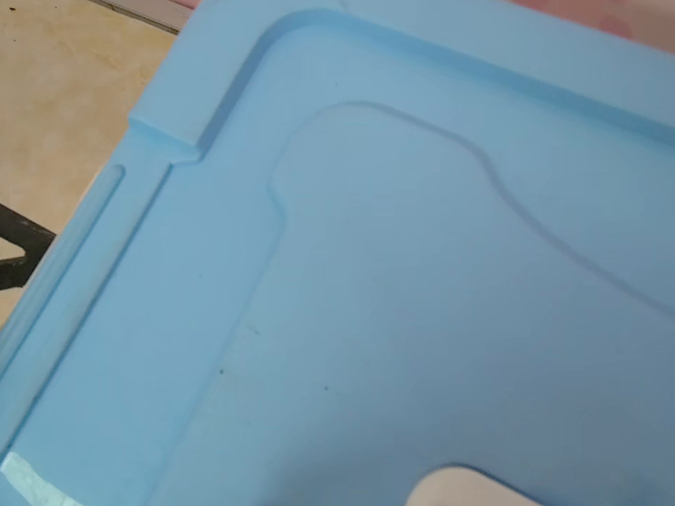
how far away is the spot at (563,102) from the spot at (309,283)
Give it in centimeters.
7.6
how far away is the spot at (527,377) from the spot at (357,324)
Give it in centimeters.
3.8
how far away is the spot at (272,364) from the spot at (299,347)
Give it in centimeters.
0.7
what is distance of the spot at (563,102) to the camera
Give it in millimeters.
123
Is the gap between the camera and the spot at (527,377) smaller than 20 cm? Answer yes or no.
Yes
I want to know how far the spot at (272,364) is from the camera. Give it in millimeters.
107
